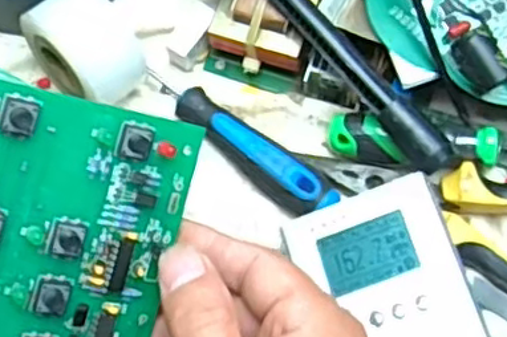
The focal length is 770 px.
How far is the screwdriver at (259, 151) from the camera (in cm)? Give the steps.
Edge pixels: (149, 69), (337, 202)
Real size across the view ~ 11.3 cm
Apparent size = sqrt((337 - 149)**2 + (202 - 69)**2) = 230 px
Distance = focal length * real size / apparent size = 770 * 11.3 / 230 = 37.8 cm
